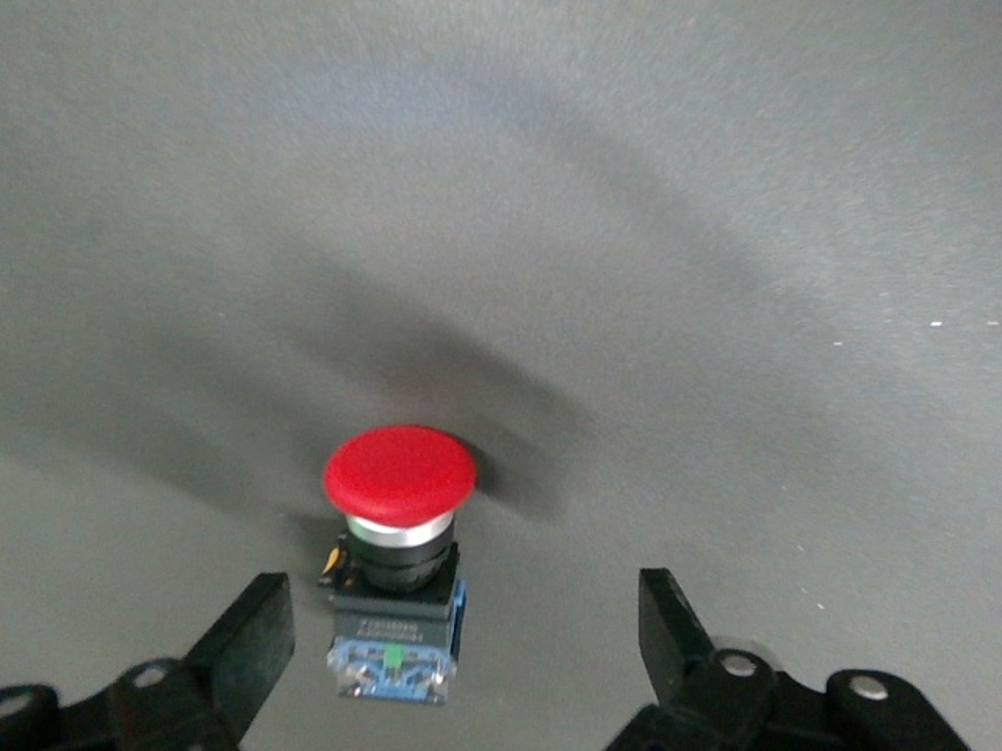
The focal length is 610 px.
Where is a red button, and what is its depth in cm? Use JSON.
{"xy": [398, 476], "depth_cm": 15.4}
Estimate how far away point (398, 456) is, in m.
0.159
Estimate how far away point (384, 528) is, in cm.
15.2
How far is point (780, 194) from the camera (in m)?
0.149
